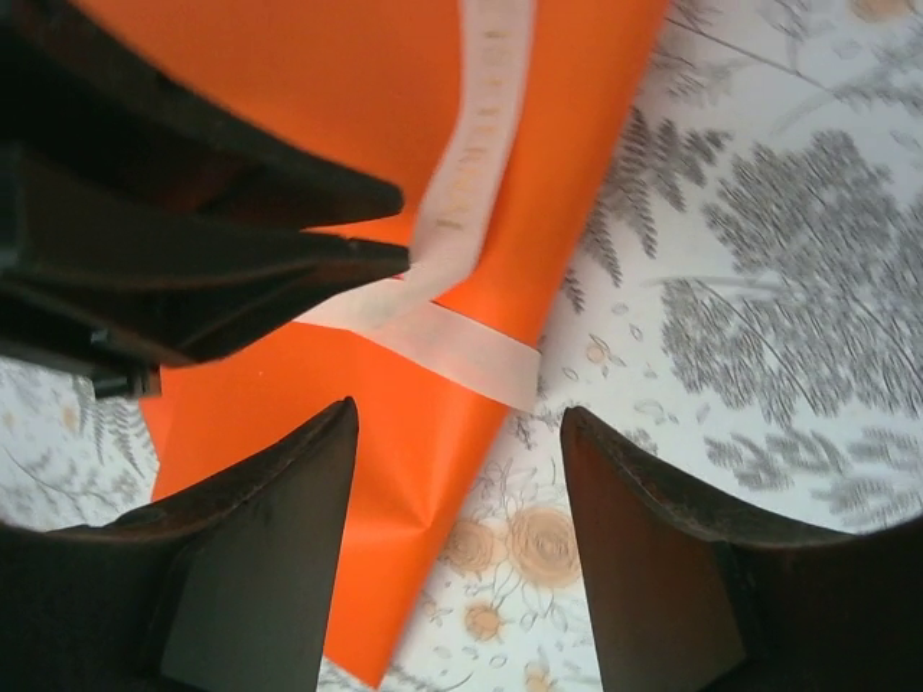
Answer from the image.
how far sideways is the thin cream ribbon located at (395, 313) from the tool tip
I need it in inches. Round it. Number only. Count left as positive.
Answer:
1
Is the thin cream ribbon located at (395, 313) still farther away than 4 inches along the line the tool tip is pointing? Return a boolean.
Answer:
False
